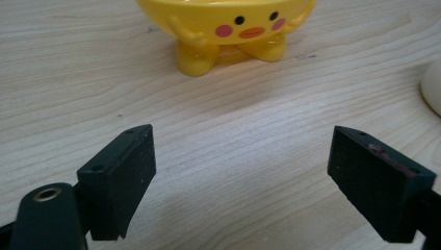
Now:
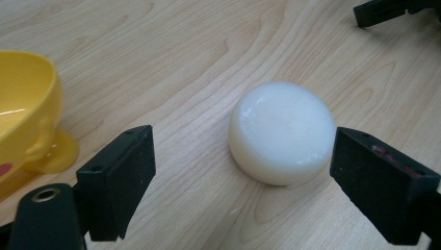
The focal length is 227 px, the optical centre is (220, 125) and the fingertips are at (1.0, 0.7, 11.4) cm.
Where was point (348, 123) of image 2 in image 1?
out of view
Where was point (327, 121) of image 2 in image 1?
out of view
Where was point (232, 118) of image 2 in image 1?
out of view
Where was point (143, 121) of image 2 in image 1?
[334, 50]
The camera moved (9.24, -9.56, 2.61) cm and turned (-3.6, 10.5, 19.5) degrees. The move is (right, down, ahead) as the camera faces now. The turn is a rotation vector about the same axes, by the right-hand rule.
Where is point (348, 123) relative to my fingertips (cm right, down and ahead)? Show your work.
In image 1: out of view, so can't triangulate
Depth ≈ 18.1 cm
Right of the camera = (x − centre x) × depth / focal length = (348 − 220) × 18.1 / 227 = 10.2 cm
Down from the camera = (y − centre y) × depth / focal length = (123 − 125) × 18.1 / 227 = -0.2 cm
From the fingertips = (right, down, depth) − fingertips = (10.2, -0.2, 18.1) − (1.0, 0.7, 11.4) = (9.2, -0.9, 6.7) cm
Is that point where the fingertips would close? no
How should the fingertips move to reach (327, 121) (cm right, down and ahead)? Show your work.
In image 1: out of view, so can't triangulate
Depth ≈ 13.6 cm
Right of the camera = (x − centre x) × depth / focal length = (327 − 220) × 13.6 / 227 = 6.4 cm
Down from the camera = (y − centre y) × depth / focal length = (121 − 125) × 13.6 / 227 = -0.2 cm
From the fingertips = (right, down, depth) − fingertips = (6.4, -0.2, 13.6) − (1.0, 0.7, 11.4) = (5.4, -0.9, 2.2) cm
Is that point where the fingertips would close? no
